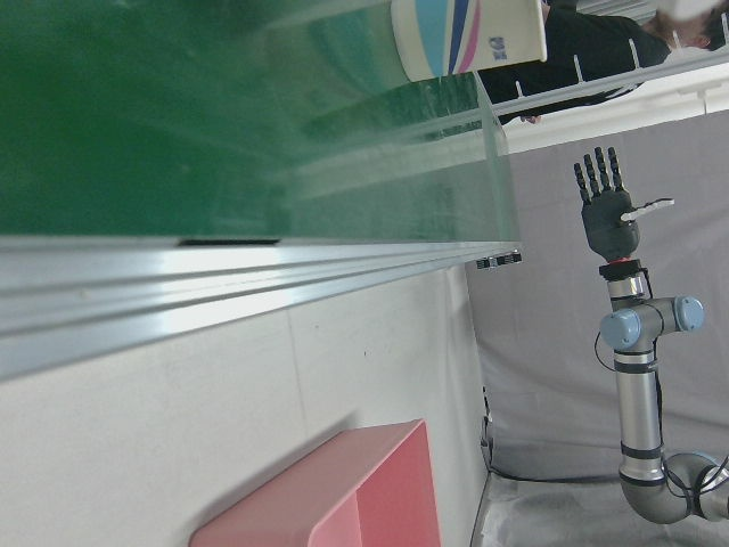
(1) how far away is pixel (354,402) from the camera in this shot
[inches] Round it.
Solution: Approx. 27 inches
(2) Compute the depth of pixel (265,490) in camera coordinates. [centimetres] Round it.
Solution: Approx. 46 centimetres
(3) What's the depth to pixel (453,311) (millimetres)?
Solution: Approx. 1380 millimetres
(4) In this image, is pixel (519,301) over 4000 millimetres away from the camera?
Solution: No
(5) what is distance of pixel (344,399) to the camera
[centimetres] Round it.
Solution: Approx. 66 centimetres
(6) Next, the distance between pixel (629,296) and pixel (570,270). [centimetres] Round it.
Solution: Approx. 38 centimetres
